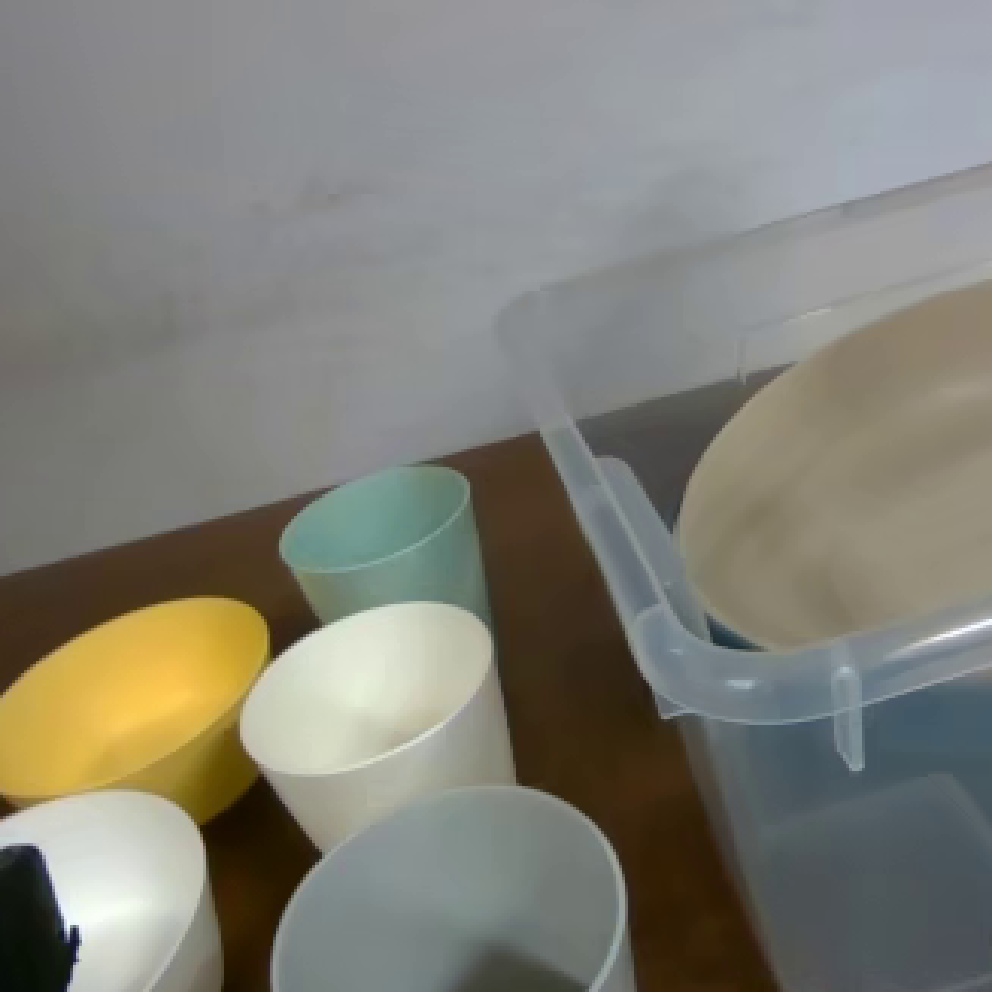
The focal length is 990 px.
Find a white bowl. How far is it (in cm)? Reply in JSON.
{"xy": [119, 838], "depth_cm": 32.7}
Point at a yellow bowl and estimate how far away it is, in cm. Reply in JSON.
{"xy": [110, 717], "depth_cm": 43.0}
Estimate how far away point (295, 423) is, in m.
0.605
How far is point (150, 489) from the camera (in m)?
0.614
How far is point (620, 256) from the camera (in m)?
0.580
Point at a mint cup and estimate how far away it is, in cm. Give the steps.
Position in the image: (353, 541)
Edge pixels: (280, 546), (477, 546)
Size in the image = 477 - 280 = 197 px
Real size ≈ 7.7 cm
Distance = focal length · real size / size in the image = 990 · 7.7 / 197 = 38.7 cm
